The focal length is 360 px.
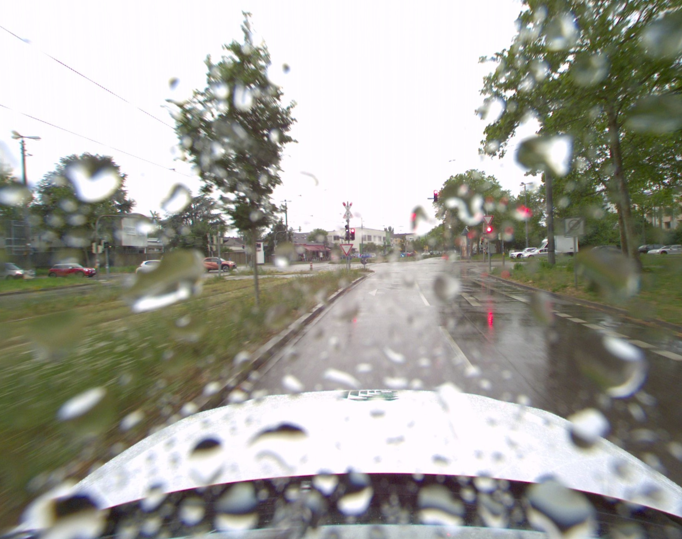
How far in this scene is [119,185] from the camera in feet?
192

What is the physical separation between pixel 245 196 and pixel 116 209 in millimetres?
62494

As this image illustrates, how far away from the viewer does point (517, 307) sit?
983 cm

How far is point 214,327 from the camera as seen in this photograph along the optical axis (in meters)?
5.91

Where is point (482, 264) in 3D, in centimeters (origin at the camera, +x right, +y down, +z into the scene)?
(1020, -37, 2538)

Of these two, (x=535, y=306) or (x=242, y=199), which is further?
(x=535, y=306)

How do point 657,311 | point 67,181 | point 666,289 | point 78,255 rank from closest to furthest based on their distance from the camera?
point 657,311 → point 666,289 → point 67,181 → point 78,255

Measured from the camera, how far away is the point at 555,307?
32.1 feet

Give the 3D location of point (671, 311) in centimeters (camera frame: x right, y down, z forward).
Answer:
(693, 88, 722)

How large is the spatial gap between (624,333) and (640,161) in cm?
2307

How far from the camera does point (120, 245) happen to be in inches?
2457

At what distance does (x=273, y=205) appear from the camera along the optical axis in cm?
890

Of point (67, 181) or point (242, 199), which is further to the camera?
point (67, 181)

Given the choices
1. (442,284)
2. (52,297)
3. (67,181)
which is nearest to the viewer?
(52,297)

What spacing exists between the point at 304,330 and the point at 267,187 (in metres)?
3.41

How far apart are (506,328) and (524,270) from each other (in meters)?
13.1

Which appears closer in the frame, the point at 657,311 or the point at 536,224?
the point at 657,311

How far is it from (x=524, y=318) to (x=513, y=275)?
11558 millimetres

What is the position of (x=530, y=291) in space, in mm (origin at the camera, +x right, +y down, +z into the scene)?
(7444, 833, 13802)

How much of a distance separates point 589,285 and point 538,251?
33.1 metres

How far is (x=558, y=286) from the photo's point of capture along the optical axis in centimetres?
1282

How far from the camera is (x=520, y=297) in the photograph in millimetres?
11953

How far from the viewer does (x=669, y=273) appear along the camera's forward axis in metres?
11.5
